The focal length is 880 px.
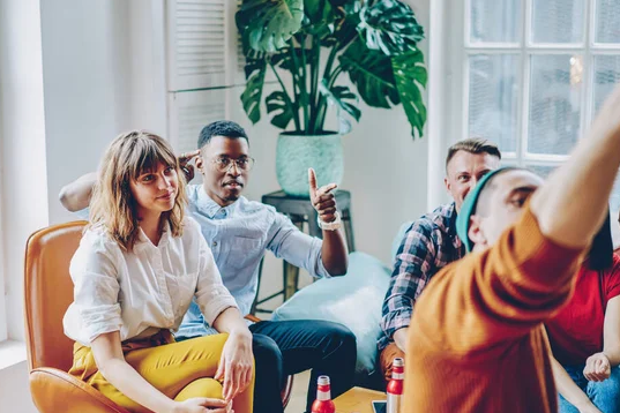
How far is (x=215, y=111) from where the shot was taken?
3760 millimetres

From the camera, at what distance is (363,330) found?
10.0 feet

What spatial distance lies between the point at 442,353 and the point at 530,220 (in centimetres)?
23

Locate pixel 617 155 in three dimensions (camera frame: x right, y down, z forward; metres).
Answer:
(0.31, -0.05, 0.90)

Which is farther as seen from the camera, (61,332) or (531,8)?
(531,8)

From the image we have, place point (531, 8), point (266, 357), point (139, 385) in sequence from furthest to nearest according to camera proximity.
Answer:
point (531, 8) → point (266, 357) → point (139, 385)

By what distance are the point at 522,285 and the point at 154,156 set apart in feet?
4.98

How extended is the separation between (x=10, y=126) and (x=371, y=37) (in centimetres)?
142

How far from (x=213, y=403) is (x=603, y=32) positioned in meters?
2.24

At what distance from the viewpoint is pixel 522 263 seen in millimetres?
960

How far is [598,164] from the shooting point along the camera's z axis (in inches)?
35.7

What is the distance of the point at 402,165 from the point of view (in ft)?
13.4

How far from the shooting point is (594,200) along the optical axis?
3.01ft

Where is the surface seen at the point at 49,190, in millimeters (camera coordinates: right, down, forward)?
(-892, -53, 3016)

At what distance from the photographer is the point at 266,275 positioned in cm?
425

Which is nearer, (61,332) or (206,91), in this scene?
(61,332)

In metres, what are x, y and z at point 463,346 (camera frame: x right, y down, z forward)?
(0.18, 0.17, 1.06)

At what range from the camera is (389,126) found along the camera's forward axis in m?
4.08

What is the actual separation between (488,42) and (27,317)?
2.19m

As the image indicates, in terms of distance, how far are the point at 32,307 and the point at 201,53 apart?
1.52 meters

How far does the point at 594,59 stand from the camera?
3.47 metres

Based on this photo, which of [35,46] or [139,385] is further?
[35,46]

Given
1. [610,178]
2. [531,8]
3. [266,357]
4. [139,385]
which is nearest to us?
[610,178]
